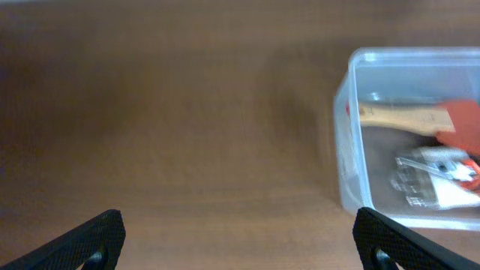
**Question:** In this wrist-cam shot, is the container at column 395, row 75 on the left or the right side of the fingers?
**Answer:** right

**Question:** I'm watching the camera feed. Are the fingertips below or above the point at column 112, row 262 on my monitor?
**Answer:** above

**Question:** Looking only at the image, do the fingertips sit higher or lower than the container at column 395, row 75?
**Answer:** lower

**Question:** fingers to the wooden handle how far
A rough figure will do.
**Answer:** approx. 34 centimetres

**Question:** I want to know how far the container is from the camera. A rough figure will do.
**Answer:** approx. 31 centimetres

